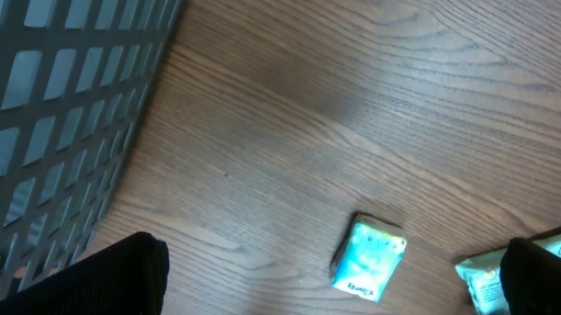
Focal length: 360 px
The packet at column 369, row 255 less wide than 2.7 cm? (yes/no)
No

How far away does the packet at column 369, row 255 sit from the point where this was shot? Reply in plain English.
The camera is 33.8 cm from the packet at column 369, row 255.

